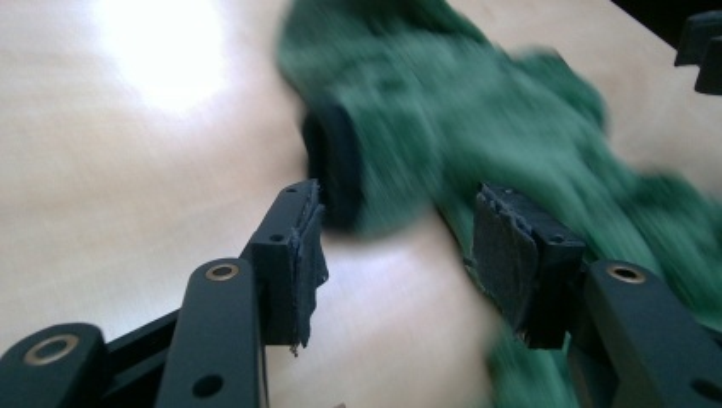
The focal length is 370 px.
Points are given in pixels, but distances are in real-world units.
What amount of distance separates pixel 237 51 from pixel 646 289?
18.7 cm

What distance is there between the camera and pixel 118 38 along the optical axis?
6.49 inches

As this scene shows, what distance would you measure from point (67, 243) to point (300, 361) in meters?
0.080

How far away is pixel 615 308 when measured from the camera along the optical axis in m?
0.060

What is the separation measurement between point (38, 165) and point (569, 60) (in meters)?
0.338

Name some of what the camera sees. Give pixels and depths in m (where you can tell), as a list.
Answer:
- black cuff (336, 165): 0.134 m
- green garment (477, 111)

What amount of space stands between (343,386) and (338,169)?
0.236 feet

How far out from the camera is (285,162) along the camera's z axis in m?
0.154

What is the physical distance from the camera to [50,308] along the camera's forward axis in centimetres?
10.2

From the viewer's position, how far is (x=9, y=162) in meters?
0.120

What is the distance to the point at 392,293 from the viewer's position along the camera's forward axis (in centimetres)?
13.6

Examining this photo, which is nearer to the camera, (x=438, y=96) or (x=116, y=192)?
(x=116, y=192)

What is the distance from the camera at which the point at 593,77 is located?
11.34 inches

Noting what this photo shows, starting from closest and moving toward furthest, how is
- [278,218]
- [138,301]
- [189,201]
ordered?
[278,218], [138,301], [189,201]

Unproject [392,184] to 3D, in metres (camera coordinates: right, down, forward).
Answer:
(0.012, -0.008, 0.148)

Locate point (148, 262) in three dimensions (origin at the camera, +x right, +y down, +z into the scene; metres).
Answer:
(-0.067, 0.018, 0.116)

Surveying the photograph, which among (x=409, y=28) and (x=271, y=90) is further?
(x=409, y=28)

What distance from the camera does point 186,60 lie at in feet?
0.558
